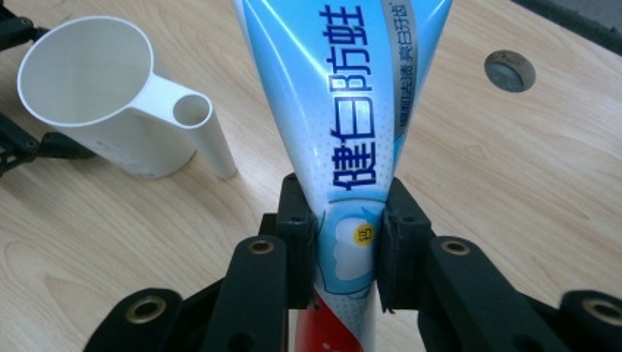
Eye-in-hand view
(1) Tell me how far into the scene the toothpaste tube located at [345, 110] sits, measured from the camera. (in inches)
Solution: 3.0
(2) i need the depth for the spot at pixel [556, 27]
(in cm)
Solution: 32.2
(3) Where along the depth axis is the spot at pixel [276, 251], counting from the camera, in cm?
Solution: 7.0
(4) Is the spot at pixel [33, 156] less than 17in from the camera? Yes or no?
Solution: yes
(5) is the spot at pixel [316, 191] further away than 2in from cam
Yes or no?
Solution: yes
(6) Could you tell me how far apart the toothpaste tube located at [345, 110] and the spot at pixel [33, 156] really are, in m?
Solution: 0.251
